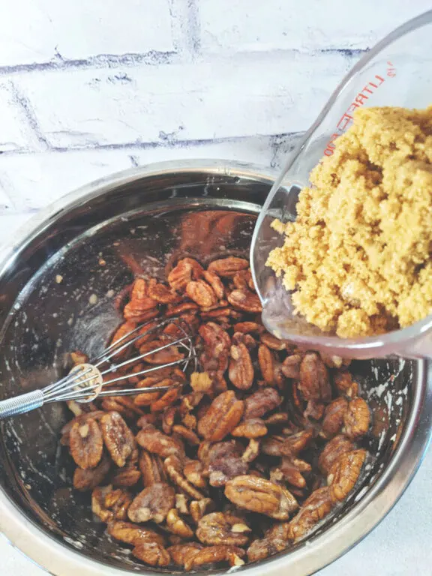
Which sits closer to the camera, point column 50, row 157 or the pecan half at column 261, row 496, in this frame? The pecan half at column 261, row 496.
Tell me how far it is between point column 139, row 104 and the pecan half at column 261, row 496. 7.3 in.
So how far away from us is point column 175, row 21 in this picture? 12.1 in.
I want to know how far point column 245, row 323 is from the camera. 14.2 in.
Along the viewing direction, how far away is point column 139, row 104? 13.5 in.
